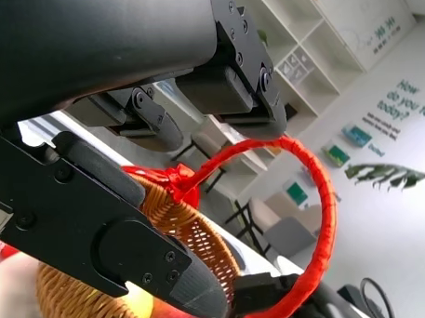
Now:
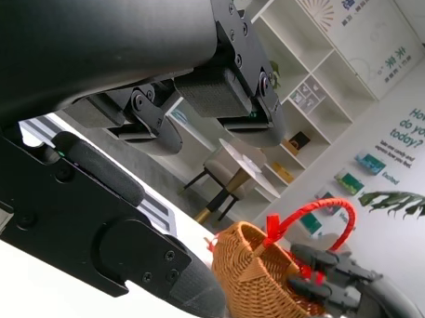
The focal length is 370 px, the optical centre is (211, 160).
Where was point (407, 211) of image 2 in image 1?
[392, 183]
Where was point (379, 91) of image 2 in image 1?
[368, 62]
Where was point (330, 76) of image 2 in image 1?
[319, 47]
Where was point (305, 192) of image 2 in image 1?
[292, 164]
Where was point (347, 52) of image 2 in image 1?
[336, 22]
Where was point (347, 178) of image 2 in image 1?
[334, 150]
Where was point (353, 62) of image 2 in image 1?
[342, 33]
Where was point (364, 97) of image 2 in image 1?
[352, 68]
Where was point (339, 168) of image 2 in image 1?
[326, 140]
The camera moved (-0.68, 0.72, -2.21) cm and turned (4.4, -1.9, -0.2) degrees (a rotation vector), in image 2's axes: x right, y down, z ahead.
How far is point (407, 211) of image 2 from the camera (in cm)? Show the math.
Same point in image 1: (392, 183)
Lens distortion: small
Without the rotation = (392, 183) rotated by (-4.4, 1.9, 0.2) degrees = (409, 213)
Disparity in x = 409 − 407 = 2 px, too small to triangulate
Estimated depth ≈ 186.3 cm
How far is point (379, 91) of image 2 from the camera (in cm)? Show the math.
Same point in image 1: (368, 62)
Lens distortion: small
Without the rotation = (368, 62) rotated by (-4.4, 1.9, 0.2) degrees = (380, 91)
Disparity in x = 380 − 379 = 1 px, too small to triangulate
Estimated depth ≈ 383.8 cm
